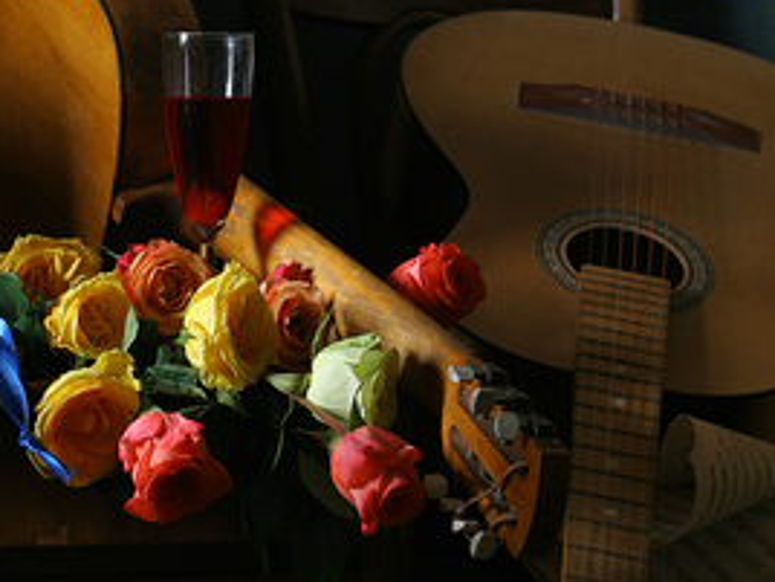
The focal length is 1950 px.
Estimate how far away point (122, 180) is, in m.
1.81
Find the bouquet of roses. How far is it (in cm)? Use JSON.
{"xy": [198, 380], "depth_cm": 154.5}
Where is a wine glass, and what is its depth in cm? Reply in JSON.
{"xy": [206, 123], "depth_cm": 163.4}
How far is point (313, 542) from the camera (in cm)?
155.3
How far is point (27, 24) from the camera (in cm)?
188.5
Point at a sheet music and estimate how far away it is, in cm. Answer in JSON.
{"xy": [718, 476], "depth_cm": 162.3}
